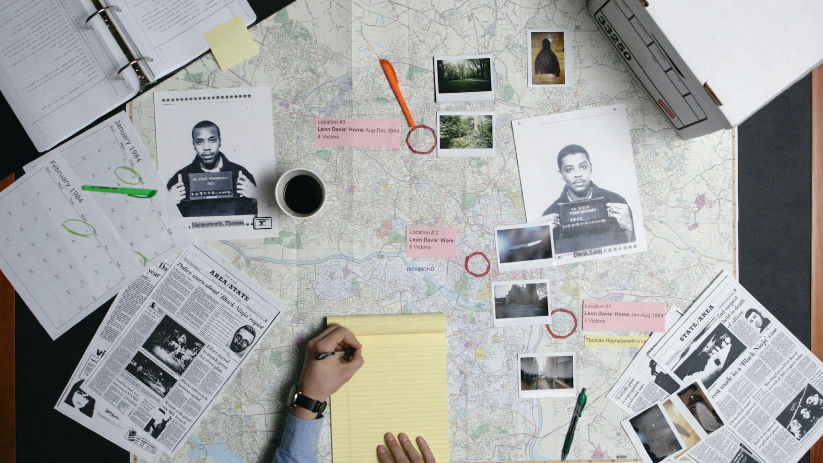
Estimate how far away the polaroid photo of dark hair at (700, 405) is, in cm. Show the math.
Edges: (686, 387), (714, 431)
Physical span across the line of sight ≈ 11.1 cm
Apparent span = √((714 - 686)² + (431 - 387)²) = 52 px
Focal length ≈ 430 px
Depth = focal length · physical span / apparent span = 430 · 11.1 / 52 = 91.8 cm
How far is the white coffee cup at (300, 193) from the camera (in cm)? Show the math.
Edges: (274, 193), (326, 193)
Physical span across the line of sight ≈ 10.0 cm
Apparent span = 326 - 274 = 52 px
Depth = focal length · physical span / apparent span = 430 · 10.0 / 52 = 82.7 cm
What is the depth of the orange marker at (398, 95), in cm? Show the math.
Edges: (383, 58), (413, 126)
Physical span across the line of sight ≈ 15.7 cm
Apparent span = √((413 - 383)² + (126 - 58)²) = 74 px
Depth = focal length · physical span / apparent span = 430 · 15.7 / 74 = 91.2 cm
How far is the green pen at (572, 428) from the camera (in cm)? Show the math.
Edges: (585, 388), (563, 460)
Physical span across the line of sight ≈ 16.0 cm
Apparent span = √((585 - 563)² + (460 - 388)²) = 75 px
Depth = focal length · physical span / apparent span = 430 · 16.0 / 75 = 91.7 cm
